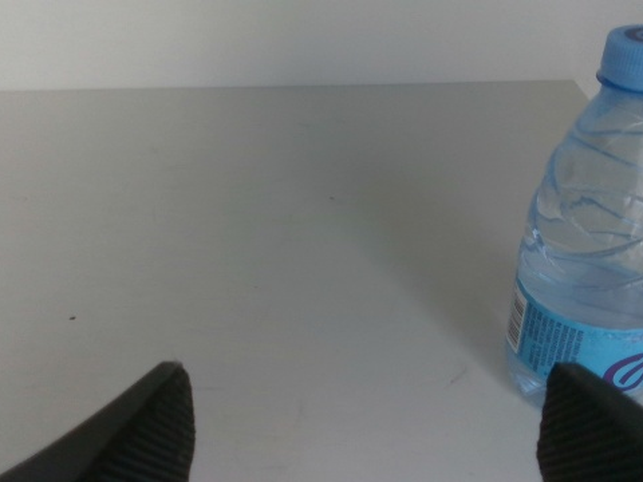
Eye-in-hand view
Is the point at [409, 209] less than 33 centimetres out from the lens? No.
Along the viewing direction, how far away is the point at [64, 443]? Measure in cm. ~8.5 centimetres.
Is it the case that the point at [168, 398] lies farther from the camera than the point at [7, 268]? No.
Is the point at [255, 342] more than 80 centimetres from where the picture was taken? No.
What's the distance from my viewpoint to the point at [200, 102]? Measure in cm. ~59.0 centimetres.
